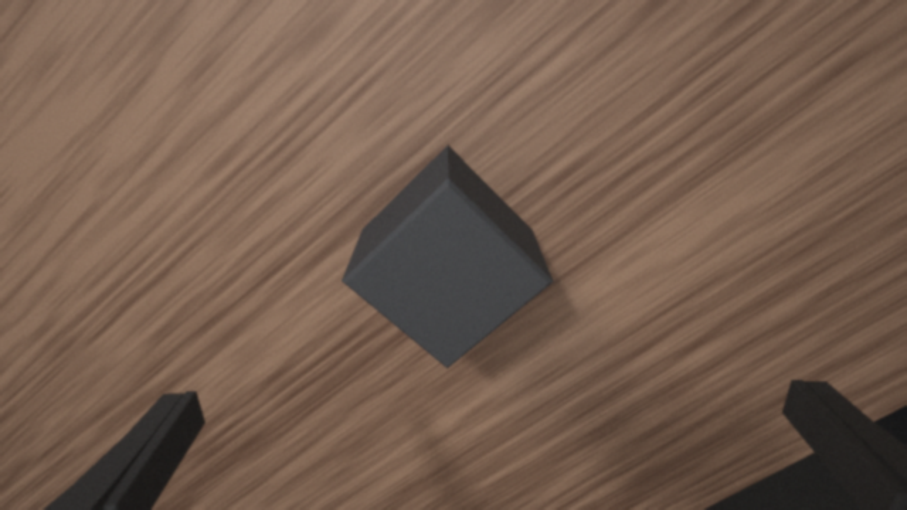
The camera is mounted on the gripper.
<question>How far do the arm's fingertips sit from the spot at pixel (x=611, y=94)? Give it in millimetres. Roughly is fine.</question>
<answer>From the end effector fingertips to the spot at pixel (x=611, y=94) it is 112 millimeters.</answer>
<question>Relative to the gripper, how far over to the left or right is the spot at pixel (x=112, y=356)? Give it in millimetres. Roughly is fine.</question>
<answer>Centering the tool tip on the spot at pixel (x=112, y=356) calls for a sideways translation of 140 millimeters left.</answer>
<question>From the fingertips, how far forward (along the gripper axis) is the cube near (x=447, y=259)? Give it in millimetres. Roughly is fine.</question>
<answer>Along where the gripper points, the separation between its tips and the cube near (x=447, y=259) is 52 millimeters.</answer>
<question>In this picture, the spot at pixel (x=176, y=61) is left of the gripper or right?</question>
<answer>With respect to the fingers, the spot at pixel (x=176, y=61) is located on the left.</answer>
